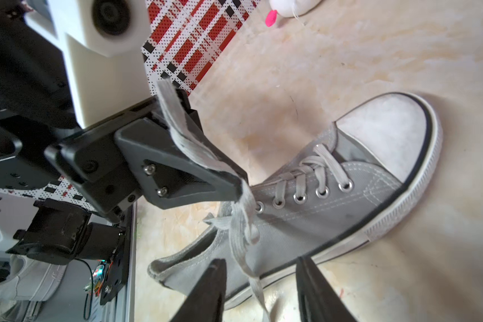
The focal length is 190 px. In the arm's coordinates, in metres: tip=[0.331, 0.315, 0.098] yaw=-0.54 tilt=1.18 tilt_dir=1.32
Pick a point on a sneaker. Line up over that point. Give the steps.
Sneaker: at (307, 226)
Spot straight below the gripper: (319, 287)
Gap right in the image ≈ 0.013 m, ignoring height (the point only appears left of the landing spot because of the viewpoint)
Gap up in the image ≈ 0.032 m
Image right, in the arm's axes = (cos(yaw), sin(yaw)) = (cos(-0.54), sin(-0.54)) = (0.858, -0.514)
Image up, in the arm's axes = (-sin(yaw), cos(yaw)) = (0.514, 0.858)
Move = gap right · image right + gap up · image up = 0.013 · (0.858, -0.514) + 0.032 · (0.514, 0.858) = (0.028, 0.021) m
New position = tip + move = (0.331, 0.315) + (0.028, 0.021) = (0.359, 0.336) m
Length of the move = √(0.028² + 0.021²) = 0.035 m
Lined up to begin with (within 0.02 m)? 0.035 ≥ 0.02, so no
